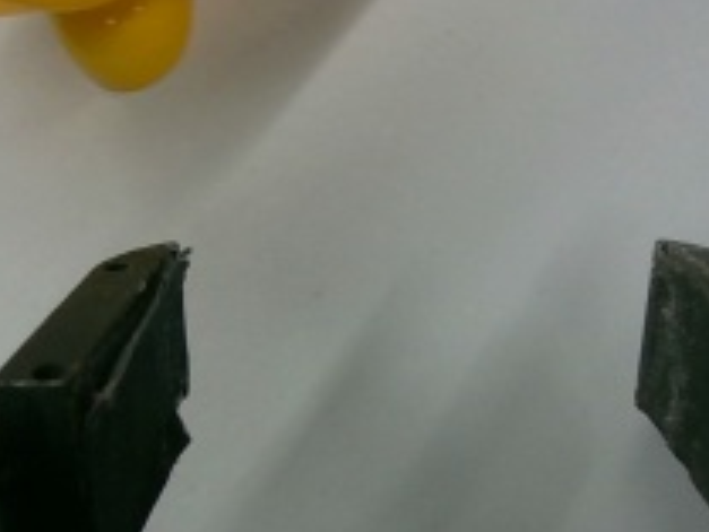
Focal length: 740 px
Q1. Distance of pixel 45,89 from the lens? Report lengths in cm.
A1. 16.8 cm

Q2. Distance of pixel 110,333 from the lens? Report lengths in cm.
A2. 7.6 cm

Q3. Distance of pixel 412,174 from the lens? Report lengths in cm.
A3. 14.2 cm

Q4. Distance of pixel 106,465 from the lens? Report lengths in cm.
A4. 7.0 cm

Q5. Distance of pixel 337,333 from the lens? Report lengths in cm.
A5. 13.5 cm

